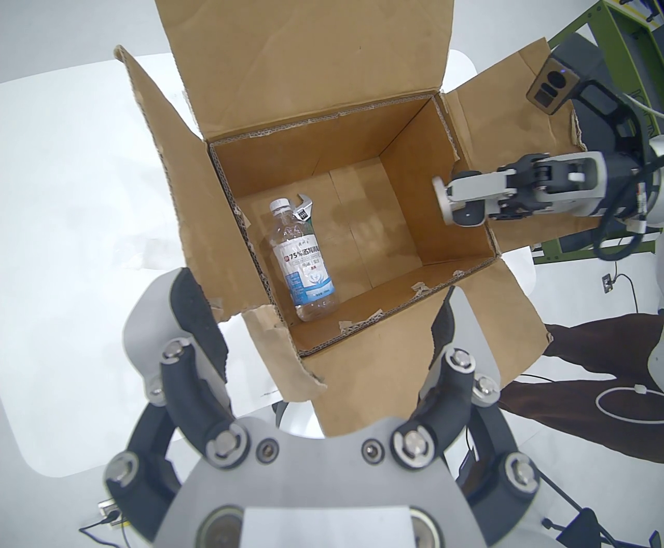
| camera-to-round metal flange near x=443, y=201 distance | 0.26 m |
| the spot at x=186, y=377 z-depth | 0.07 m |
| measured distance the round metal flange near x=443, y=201 to the green-handled wrench near x=303, y=206 | 0.23 m |
| range to the spot at x=365, y=464 | 0.05 m |
| closer: the green-handled wrench near x=303, y=206 or the spot at x=358, y=10 | The spot at x=358, y=10 |
| the spot at x=527, y=446 range from camera | 1.37 m |
| the spot at x=358, y=10 / the spot at x=360, y=76 distance | 0.06 m |
